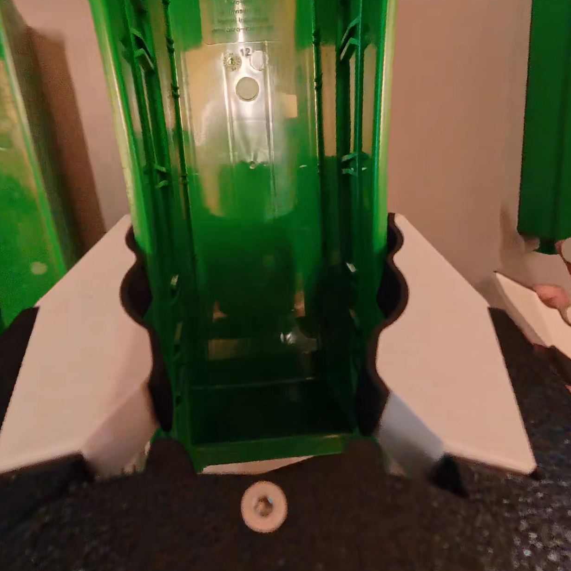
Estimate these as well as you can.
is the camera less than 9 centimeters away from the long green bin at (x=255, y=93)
No
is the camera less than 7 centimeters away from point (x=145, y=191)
No
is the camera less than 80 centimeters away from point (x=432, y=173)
Yes
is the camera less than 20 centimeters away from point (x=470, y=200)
No
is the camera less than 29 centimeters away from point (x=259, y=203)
Yes
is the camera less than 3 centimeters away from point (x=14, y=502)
No
